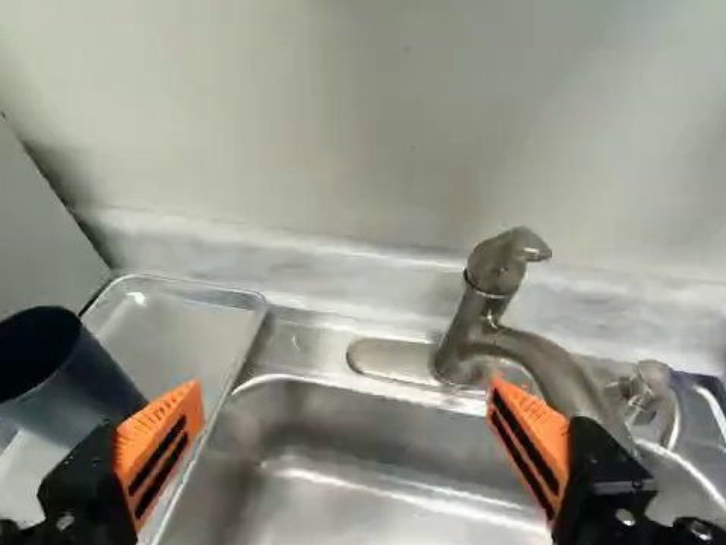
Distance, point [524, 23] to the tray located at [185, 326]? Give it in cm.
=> about 48.0 cm
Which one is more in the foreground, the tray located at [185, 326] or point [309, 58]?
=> point [309, 58]
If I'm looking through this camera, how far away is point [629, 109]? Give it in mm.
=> about 318 mm
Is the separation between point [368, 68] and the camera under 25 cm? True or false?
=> false
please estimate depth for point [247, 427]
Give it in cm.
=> about 45.4 cm
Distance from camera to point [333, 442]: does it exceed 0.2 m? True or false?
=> true
